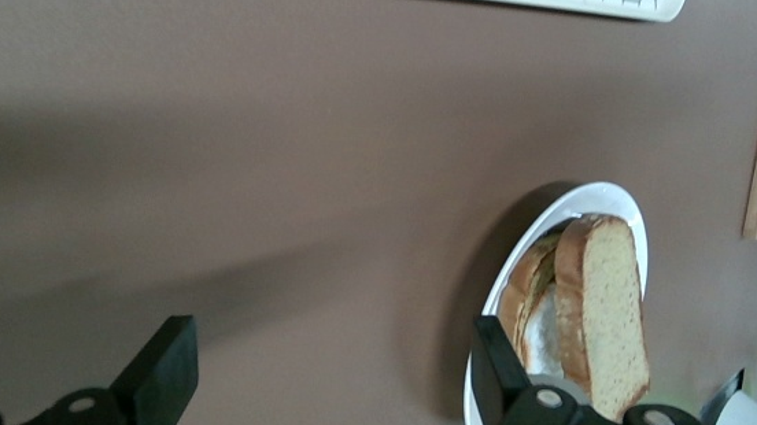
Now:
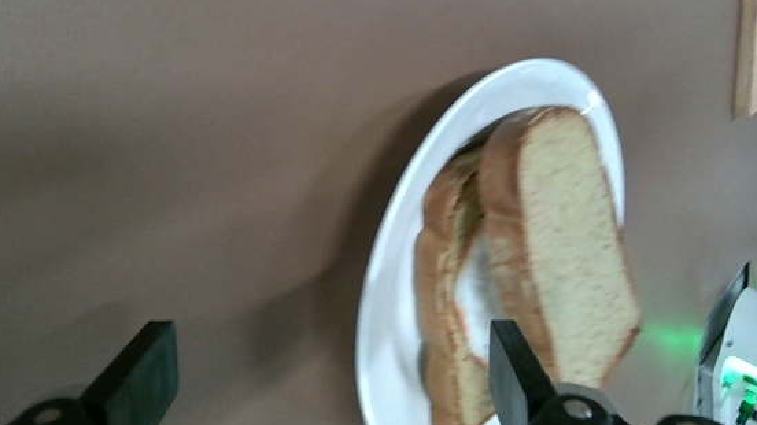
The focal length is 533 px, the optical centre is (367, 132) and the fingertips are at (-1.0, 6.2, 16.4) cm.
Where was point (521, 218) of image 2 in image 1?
[581, 288]
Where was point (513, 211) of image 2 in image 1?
[576, 283]
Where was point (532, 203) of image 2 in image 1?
[588, 279]
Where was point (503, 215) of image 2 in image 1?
[569, 284]
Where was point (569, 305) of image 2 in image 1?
[603, 354]
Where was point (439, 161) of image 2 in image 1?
[531, 241]
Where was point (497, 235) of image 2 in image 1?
[562, 296]
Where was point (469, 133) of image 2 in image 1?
[550, 225]
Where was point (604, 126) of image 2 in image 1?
[639, 233]
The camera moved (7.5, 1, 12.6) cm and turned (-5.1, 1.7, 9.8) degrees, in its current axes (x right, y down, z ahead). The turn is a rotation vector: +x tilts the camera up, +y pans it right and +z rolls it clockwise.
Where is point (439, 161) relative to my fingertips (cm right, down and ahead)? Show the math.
Same point in image 1: (531, 241)
Lens distortion: small
Corrected for the turn = (531, 241) rotated by (5.1, -1.7, -9.8) degrees = (524, 164)
Shift in x = 524 - 439 = 85 px
Pixels from centre = 524 - 367 = 157 px
Depth = (focal length × move right - pixels from centre × move ahead) / shift = (533 × 7.5 - 157 × 12.6) / 85 = (3997.5 - 1978.2) / 85 = 2019.3 / 85 = 23.8 cm
Right of the camera = (x - centre x) × depth / focal length = (439 - 367) × 23.8 / 533 = 3.2 cm
Down from the camera = (y - centre y) × depth / focal length = (161 - 132) × 23.8 / 533 = 1.3 cm
Offset = (right, down, depth) - fingertips = (3.2, 1.3, 23.8) - (-1.0, 6.2, 16.4) = (4.2, -4.9, 7.4) cm
Between the fingers? no
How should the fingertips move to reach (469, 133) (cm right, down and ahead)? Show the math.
Same point in image 1: (550, 225)
Lens distortion: small
Corrected for the turn = (550, 225) rotated by (5.1, -1.7, -9.8) degrees = (540, 146)
Shift in x = 540 - 469 = 71 px
Pixels from centre = 540 - 367 = 173 px
Depth = (focal length × move right - pixels from centre × move ahead) / shift = (533 × 7.5 - 173 × 12.6) / 71 = (3997.5 - 2179.8) / 71 = 1817.7 / 71 = 25.6 cm
Right of the camera = (x - centre x) × depth / focal length = (469 - 367) × 25.6 / 533 = 4.9 cm
Down from the camera = (y - centre y) × depth / focal length = (133 - 132) × 25.6 / 533 = 0.0 cm
Offset = (right, down, depth) - fingertips = (4.9, 0.0, 25.6) - (-1.0, 6.2, 16.4) = (5.9, -6.2, 9.2) cm
Between the fingers? no
